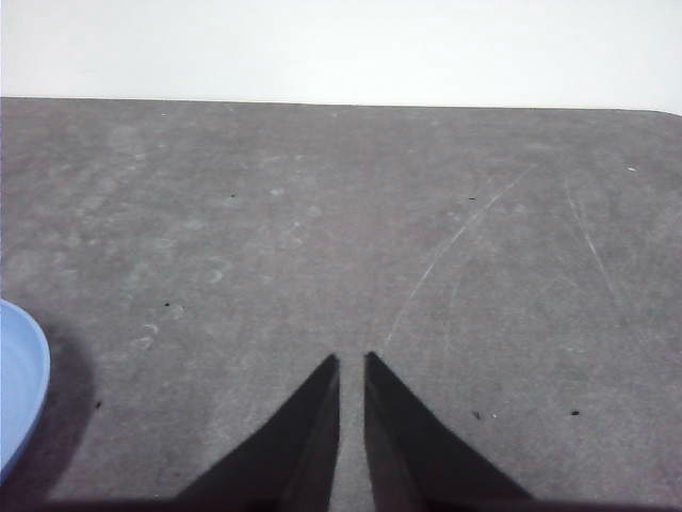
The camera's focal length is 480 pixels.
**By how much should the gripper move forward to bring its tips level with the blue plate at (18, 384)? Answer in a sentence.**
Moving straight along its axis, the tool tip reaches the level of the blue plate at (18, 384) after 10.5 cm.

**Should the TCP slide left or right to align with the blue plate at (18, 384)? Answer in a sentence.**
Measured against the claw, the blue plate at (18, 384) lies left.

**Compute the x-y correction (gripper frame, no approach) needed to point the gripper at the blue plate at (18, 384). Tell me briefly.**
You'd move 17.3 cm to the left and 8.1 cm down.

